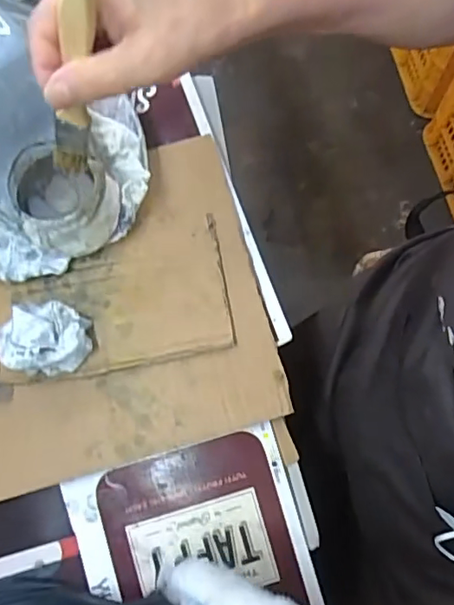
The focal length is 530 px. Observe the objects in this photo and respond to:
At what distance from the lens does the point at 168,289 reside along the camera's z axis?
1.462 feet

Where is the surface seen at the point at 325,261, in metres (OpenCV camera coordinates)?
(0.246, -0.098, 1.303)

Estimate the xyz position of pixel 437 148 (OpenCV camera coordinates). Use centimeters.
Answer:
(52.1, -37.4, 129.4)

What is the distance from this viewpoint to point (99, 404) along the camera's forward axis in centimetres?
43.4

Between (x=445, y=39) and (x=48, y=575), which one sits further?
(x=48, y=575)

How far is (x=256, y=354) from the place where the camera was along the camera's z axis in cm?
43.0

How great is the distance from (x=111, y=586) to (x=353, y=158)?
117.9cm

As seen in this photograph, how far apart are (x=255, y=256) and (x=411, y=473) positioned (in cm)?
21.9

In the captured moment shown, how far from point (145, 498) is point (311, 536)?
13.5 centimetres

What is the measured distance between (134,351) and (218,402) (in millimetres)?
79

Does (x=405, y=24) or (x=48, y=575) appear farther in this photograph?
(x=48, y=575)

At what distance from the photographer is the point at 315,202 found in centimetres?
133.7

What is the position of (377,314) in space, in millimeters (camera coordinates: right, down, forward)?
(137, 11, 474)

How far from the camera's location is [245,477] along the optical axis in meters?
0.42

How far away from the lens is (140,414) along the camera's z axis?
42.2 cm

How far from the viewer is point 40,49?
0.29m

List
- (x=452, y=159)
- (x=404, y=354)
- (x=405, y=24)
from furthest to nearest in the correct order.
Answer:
(x=452, y=159)
(x=404, y=354)
(x=405, y=24)

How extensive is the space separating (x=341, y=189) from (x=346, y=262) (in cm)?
19.1

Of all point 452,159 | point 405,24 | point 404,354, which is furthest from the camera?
point 452,159

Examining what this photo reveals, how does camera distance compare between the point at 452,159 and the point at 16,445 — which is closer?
the point at 16,445

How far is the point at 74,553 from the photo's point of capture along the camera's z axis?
16.43 inches

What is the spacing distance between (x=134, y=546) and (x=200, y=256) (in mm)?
237

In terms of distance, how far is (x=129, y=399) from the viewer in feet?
1.40
